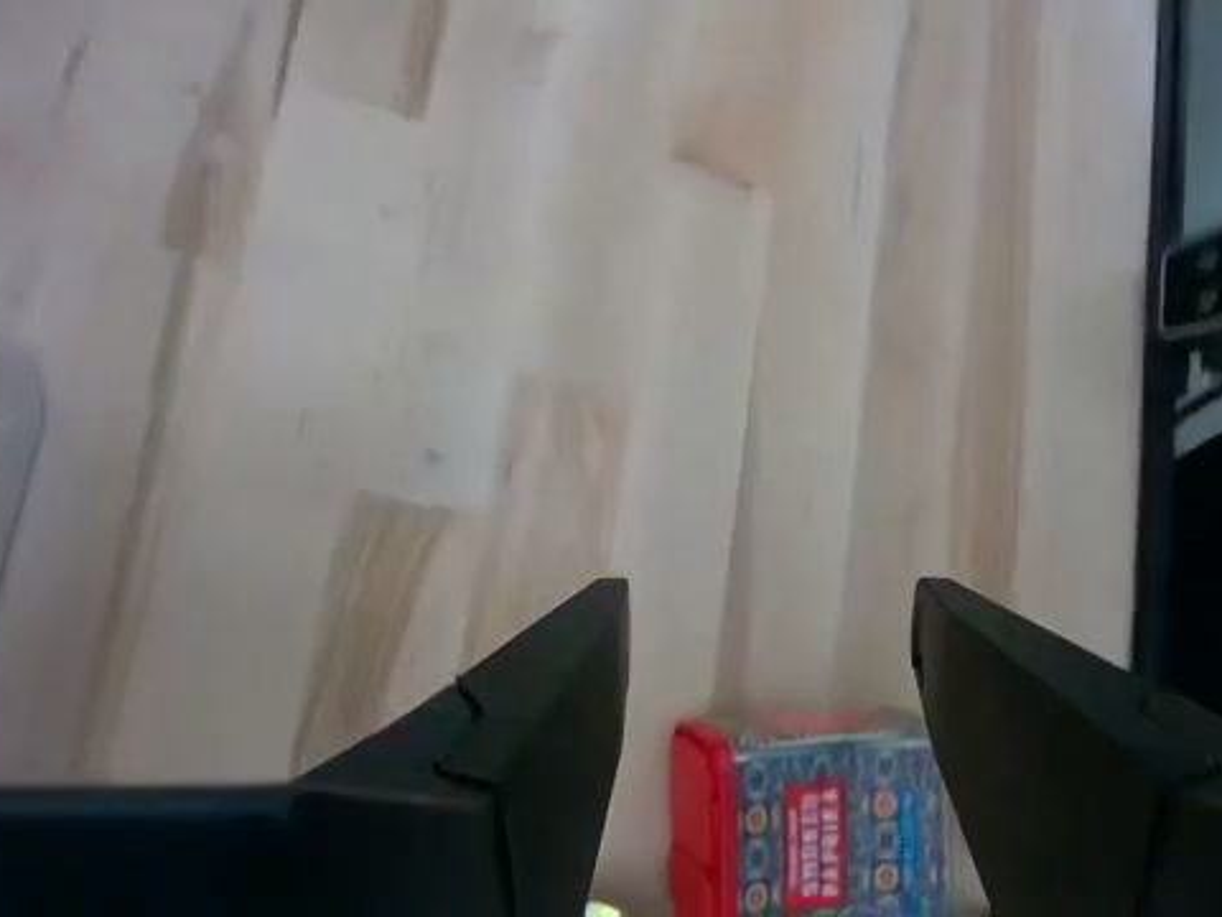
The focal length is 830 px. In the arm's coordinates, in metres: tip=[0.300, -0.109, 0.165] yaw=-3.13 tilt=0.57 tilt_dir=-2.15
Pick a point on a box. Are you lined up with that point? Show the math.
Box: pixel (815, 816)
Where the gripper would land: (553, 582)
Gap right in the image ≈ 0.074 m
Gap up in the image ≈ -0.071 m
Image right, in the arm's axes = (cos(yaw), sin(yaw)) = (cos(-3.13), sin(-3.13)) = (-1.000, -0.012)
Image up, in the arm's axes = (-sin(yaw), cos(yaw)) = (0.012, -1.000)
Move = gap right × image right + gap up × image up = 0.074 × (-1.000, -0.012) + (-0.071) × (0.012, -1.000) = (-0.075, 0.070) m
Goal = tip + move = (0.300, -0.109) + (-0.075, 0.070) = (0.225, -0.039) m
Distance to move = √((-0.075)² + 0.070²) = 0.103 m
Lined up (within 0.02 m)? 0.103 ≥ 0.02, so no
